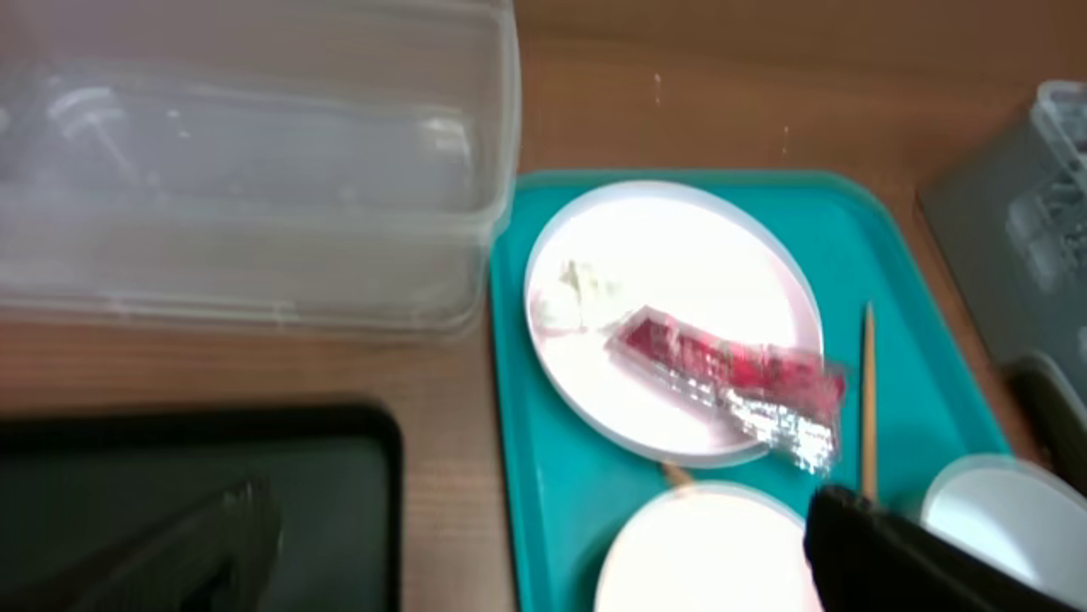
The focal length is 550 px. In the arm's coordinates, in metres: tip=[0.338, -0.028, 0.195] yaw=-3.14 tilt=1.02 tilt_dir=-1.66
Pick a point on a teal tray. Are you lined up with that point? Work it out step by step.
Teal tray: pixel (580, 483)
Going straight down, the gripper lands at: (479, 594)
Offset right in the picture ~ 0.049 m
Offset up in the picture ~ 0.054 m
Picture right, in the arm's axes = (cos(yaw), sin(yaw)) = (cos(-3.14), sin(-3.14)) = (-1.000, -0.002)
Picture up, in the arm's axes = (-sin(yaw), cos(yaw)) = (0.002, -1.000)
Move = offset right * picture right + offset up * picture up = 0.049 * (-1.000, -0.002) + 0.054 * (0.002, -1.000) = (-0.049, -0.054) m
Goal = tip + move = (0.338, -0.028) + (-0.049, -0.054) = (0.289, -0.082) m
Distance to move = sqrt((-0.049)**2 + (-0.054)**2) = 0.073 m
Lined up (within 0.02 m)? 0.073 >= 0.02, so no
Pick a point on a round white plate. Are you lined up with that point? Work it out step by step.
Round white plate: pixel (692, 255)
Going straight down, the gripper lands at: (479, 594)
Offset right in the picture ~ 0.127 m
Offset up in the picture ~ 0.206 m
Picture right, in the arm's axes = (cos(yaw), sin(yaw)) = (cos(-3.14), sin(-3.14)) = (-1.000, -0.002)
Picture up, in the arm's axes = (-sin(yaw), cos(yaw)) = (0.002, -1.000)
Move = offset right * picture right + offset up * picture up = 0.127 * (-1.000, -0.002) + 0.206 * (0.002, -1.000) = (-0.127, -0.206) m
Goal = tip + move = (0.338, -0.028) + (-0.127, -0.206) = (0.211, -0.234) m
Distance to move = sqrt((-0.127)**2 + (-0.206)**2) = 0.242 m
Lined up (within 0.02 m)? 0.242 >= 0.02, so no
